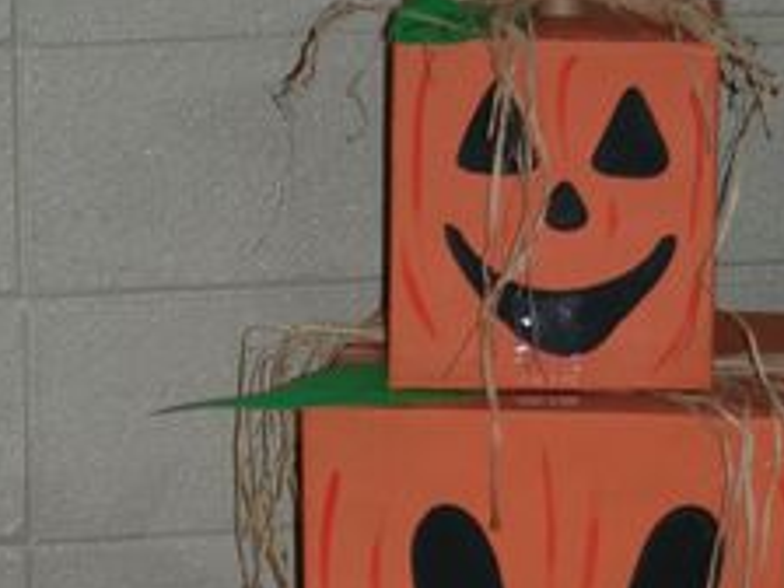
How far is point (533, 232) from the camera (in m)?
2.625
